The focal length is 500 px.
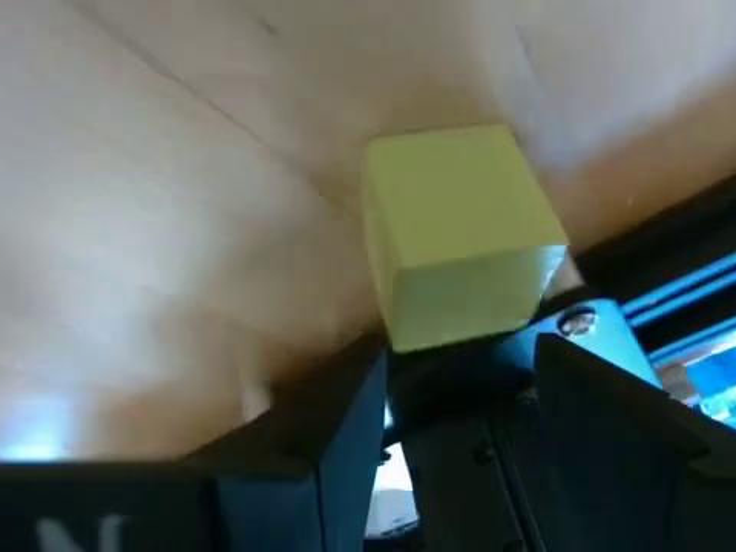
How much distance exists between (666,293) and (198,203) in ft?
0.400

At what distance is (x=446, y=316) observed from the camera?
0.093 meters

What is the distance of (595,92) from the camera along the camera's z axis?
91mm

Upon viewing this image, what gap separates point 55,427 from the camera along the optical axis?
15.9cm

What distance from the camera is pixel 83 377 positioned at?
13.9 cm

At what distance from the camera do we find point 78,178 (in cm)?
8.7

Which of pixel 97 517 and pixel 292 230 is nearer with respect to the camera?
pixel 97 517

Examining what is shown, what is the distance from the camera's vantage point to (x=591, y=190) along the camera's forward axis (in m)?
0.115

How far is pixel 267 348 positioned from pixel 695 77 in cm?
12.2

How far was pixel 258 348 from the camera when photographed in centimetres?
14.4

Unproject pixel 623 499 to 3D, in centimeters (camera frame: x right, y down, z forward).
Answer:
(3.7, 3.2, 6.9)

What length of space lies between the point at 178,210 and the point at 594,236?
4.07 inches

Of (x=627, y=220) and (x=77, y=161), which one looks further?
(x=627, y=220)

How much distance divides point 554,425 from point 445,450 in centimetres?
5.6

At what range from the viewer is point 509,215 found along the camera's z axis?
0.083 m

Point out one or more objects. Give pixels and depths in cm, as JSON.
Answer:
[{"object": "light green block", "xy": [459, 230], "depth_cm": 8.1}]

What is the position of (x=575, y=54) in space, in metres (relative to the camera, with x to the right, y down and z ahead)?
(0.036, -0.038, 0.083)

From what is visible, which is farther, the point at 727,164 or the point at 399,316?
the point at 727,164
